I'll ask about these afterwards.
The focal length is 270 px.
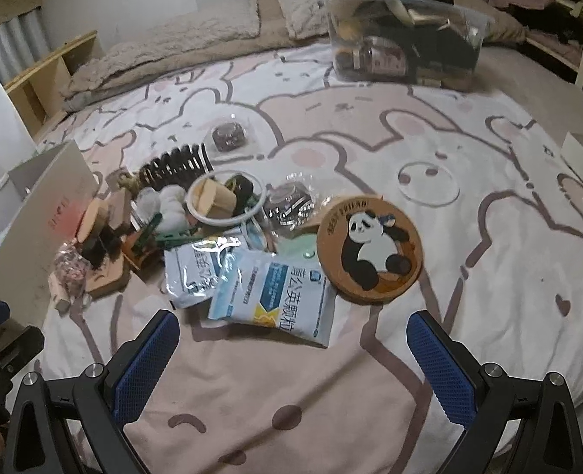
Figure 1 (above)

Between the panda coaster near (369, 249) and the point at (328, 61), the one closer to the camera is the panda coaster near (369, 249).
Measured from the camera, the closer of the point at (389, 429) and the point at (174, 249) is the point at (389, 429).
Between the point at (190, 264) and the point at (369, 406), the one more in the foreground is the point at (369, 406).
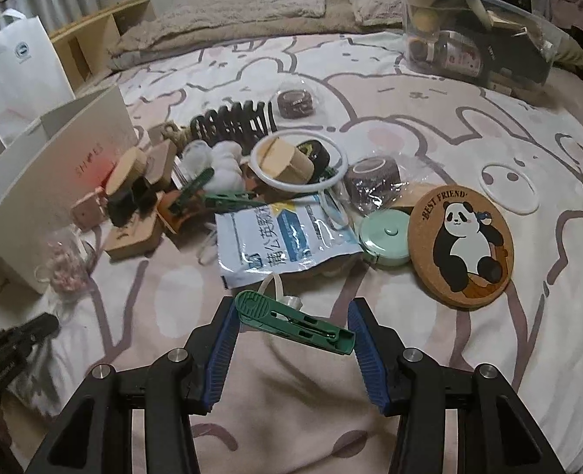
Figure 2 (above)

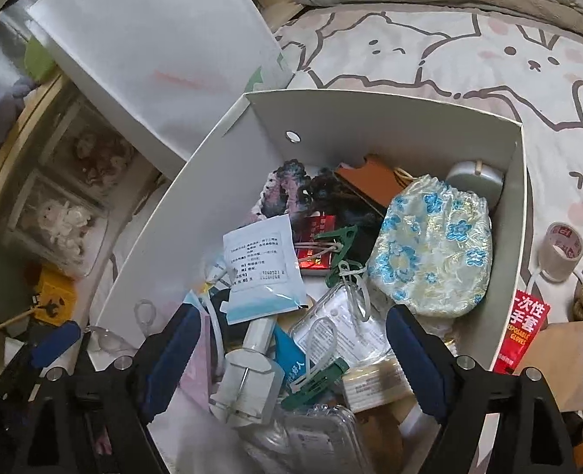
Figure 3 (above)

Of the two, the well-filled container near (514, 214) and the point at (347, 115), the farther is the point at (347, 115).
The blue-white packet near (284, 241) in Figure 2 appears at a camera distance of nineteen centimetres.
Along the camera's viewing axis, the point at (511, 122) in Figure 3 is twelve centimetres out.
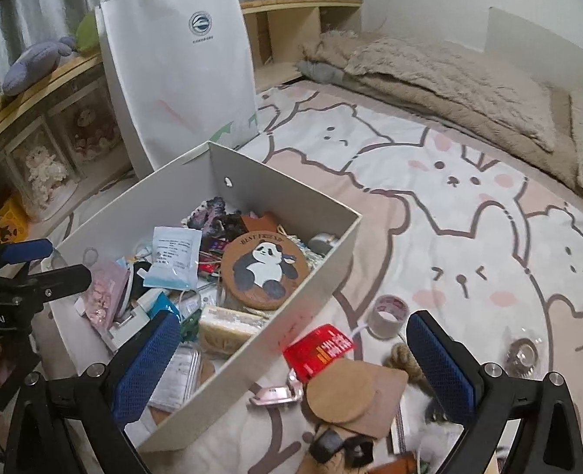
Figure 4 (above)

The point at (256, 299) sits twenty-seven centimetres from the camera.
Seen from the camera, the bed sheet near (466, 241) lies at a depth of thirty-six centimetres.
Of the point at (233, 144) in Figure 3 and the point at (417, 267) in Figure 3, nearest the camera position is the point at (417, 267) in Figure 3.
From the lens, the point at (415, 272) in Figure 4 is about thirty-four centimetres away.
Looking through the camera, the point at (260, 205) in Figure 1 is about twenty-six centimetres away.
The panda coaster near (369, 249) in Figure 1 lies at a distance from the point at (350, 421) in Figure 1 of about fourteen centimetres.
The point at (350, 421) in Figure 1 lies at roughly sixteen centimetres from the camera.
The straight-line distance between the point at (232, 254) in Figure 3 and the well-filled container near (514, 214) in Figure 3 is twenty-two centimetres.
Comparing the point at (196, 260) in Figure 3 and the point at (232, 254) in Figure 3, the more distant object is the point at (196, 260) in Figure 3.
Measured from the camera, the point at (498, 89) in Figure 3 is twenty-five centimetres away.
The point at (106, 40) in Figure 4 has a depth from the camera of twenty-four centimetres.
